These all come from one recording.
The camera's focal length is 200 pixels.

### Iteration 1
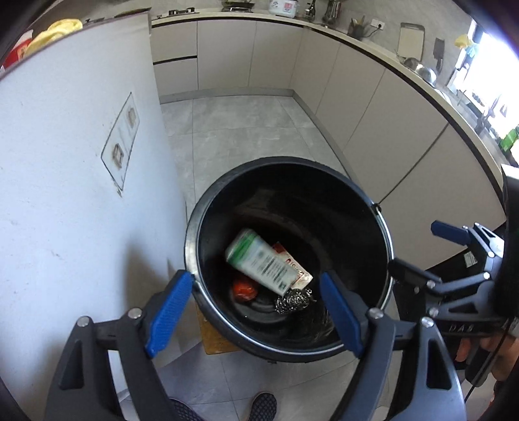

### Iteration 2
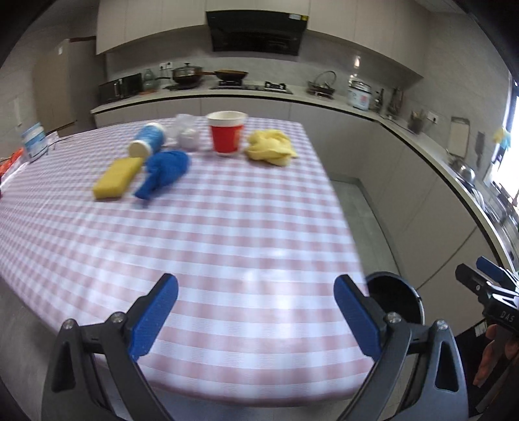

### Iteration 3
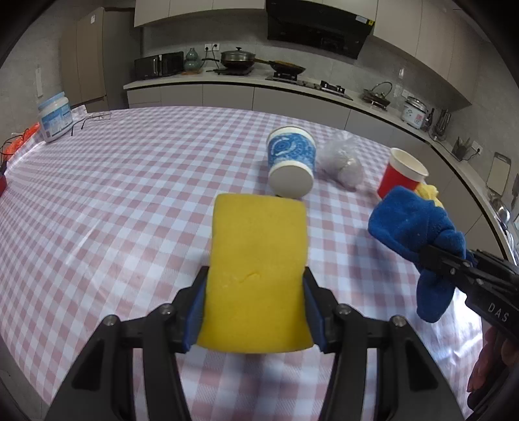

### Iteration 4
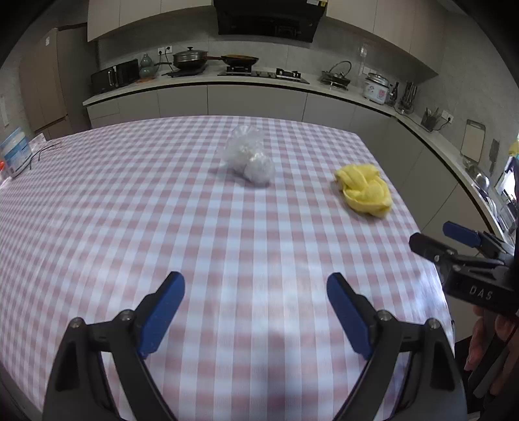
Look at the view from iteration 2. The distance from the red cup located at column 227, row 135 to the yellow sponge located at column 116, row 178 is 21.6 centimetres.
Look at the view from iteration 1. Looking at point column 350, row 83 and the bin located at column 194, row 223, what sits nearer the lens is the bin located at column 194, row 223.
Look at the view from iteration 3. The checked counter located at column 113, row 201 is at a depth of 21.5 centimetres.
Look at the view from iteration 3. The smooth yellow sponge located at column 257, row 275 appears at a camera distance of 10.3 centimetres.
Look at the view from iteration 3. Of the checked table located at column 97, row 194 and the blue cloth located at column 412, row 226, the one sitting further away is the checked table.
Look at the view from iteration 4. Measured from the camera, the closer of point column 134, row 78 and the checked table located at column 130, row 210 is the checked table located at column 130, row 210.
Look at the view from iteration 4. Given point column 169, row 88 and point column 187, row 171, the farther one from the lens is point column 169, row 88.
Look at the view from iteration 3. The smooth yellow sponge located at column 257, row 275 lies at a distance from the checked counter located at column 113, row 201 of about 22.6 centimetres.
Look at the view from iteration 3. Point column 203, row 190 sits 24.1 centimetres from the camera.
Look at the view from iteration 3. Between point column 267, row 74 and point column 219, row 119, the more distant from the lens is point column 267, row 74.
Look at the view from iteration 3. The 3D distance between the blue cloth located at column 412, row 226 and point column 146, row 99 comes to 214.4 centimetres.
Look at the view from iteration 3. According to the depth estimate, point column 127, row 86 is 133.5 centimetres from the camera.
